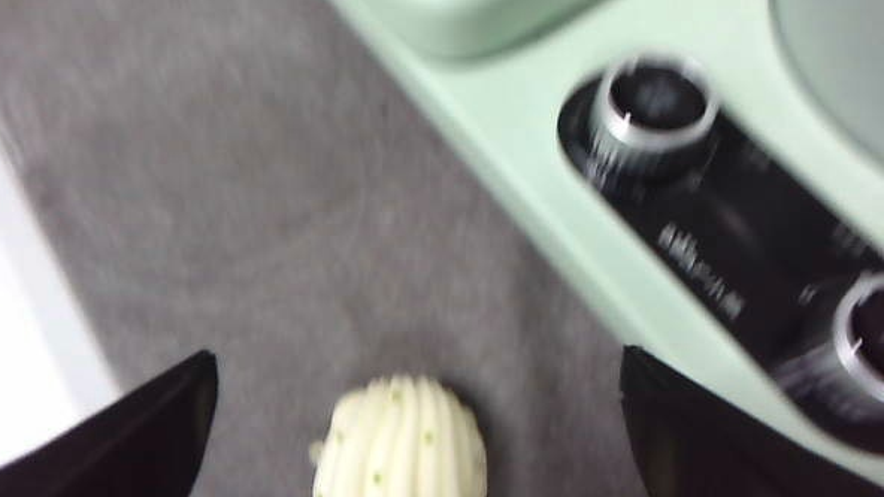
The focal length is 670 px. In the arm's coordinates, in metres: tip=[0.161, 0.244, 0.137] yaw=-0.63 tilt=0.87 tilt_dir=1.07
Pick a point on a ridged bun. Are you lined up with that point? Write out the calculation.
Ridged bun: at (399, 466)
Going straight down, the gripper lands at: (459, 448)
Error right in the image ≈ -0.017 m
Error up in the image ≈ -0.005 m
Image right, in the arm's axes = (cos(yaw), sin(yaw)) = (cos(-0.63), sin(-0.63)) = (0.808, -0.589)
Image up, in the arm's axes = (-sin(yaw), cos(yaw)) = (0.589, 0.808)
Move = error right * image right + error up * image up = -0.017 * (0.808, -0.589) + (-0.005) * (0.589, 0.808) = (-0.017, 0.006) m
New position = tip + move = (0.161, 0.244) + (-0.017, 0.006) = (0.144, 0.250) m
Distance to move = sqrt((-0.017)^2 + 0.006^2) = 0.018 m
Lined up (within 0.02 m)? 0.018 < 0.02, so yes
